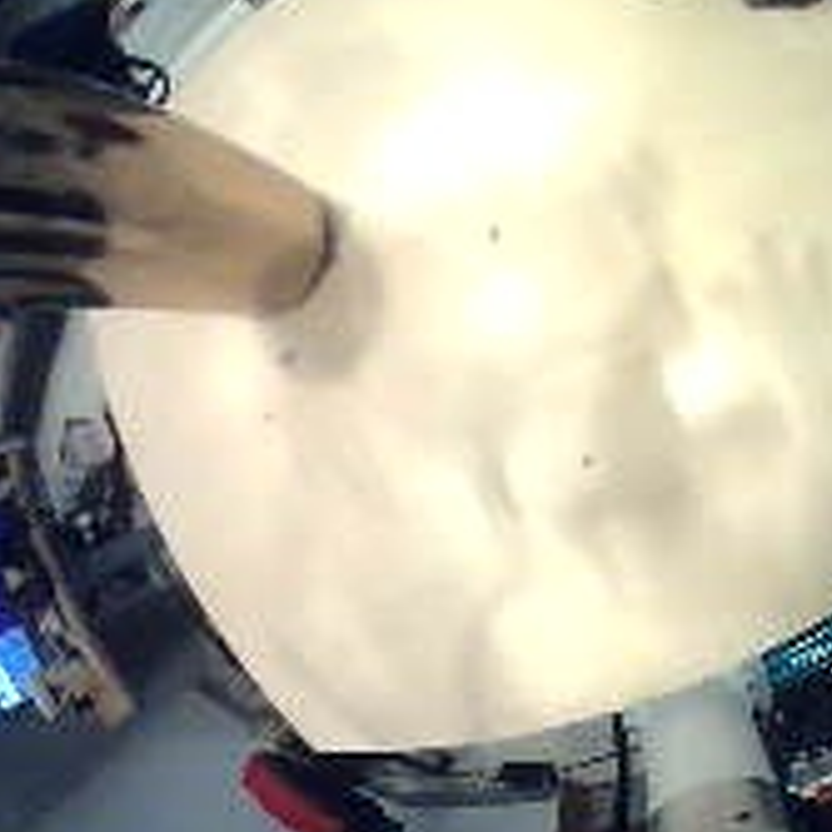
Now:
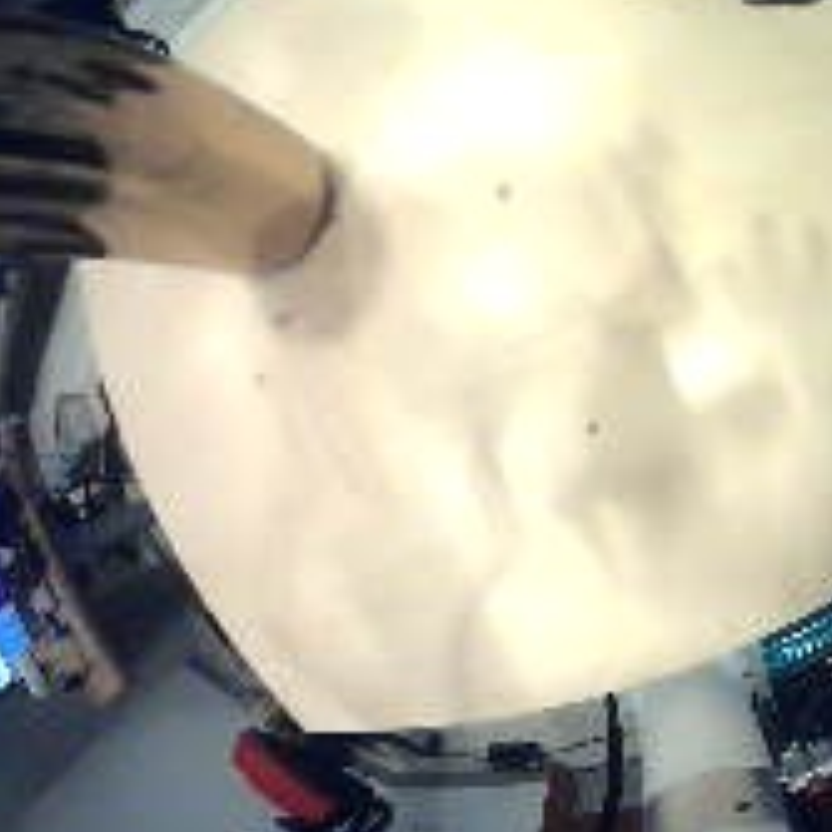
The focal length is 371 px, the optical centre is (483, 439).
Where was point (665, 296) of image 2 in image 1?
[663, 322]
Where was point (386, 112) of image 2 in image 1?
[379, 148]
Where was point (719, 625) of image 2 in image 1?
[720, 643]
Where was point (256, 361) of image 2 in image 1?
[262, 400]
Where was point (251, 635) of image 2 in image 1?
[260, 659]
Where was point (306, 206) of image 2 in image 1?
[305, 249]
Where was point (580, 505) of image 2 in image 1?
[581, 534]
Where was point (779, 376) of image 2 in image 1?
[777, 397]
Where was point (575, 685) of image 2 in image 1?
[579, 703]
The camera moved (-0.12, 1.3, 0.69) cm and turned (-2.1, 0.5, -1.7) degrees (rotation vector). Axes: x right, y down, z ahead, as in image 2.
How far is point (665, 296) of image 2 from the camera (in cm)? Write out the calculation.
In image 1: (663, 322)
Lens distortion: too large to triangulate
Estimated depth: about 20.1 cm
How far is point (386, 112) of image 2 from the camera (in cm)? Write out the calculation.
In image 1: (379, 148)
Lens distortion: too large to triangulate
Estimated depth: about 21.7 cm
